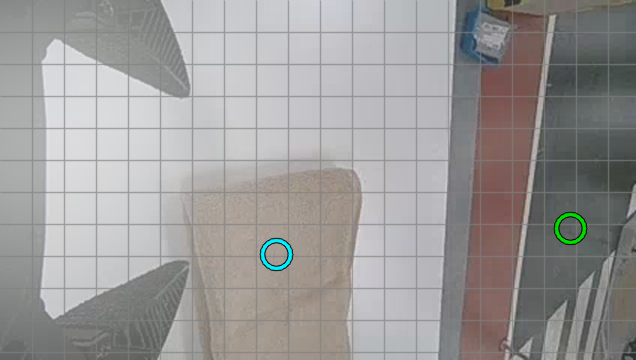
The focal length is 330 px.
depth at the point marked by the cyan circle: 31.3cm
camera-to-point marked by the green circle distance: 353.7cm
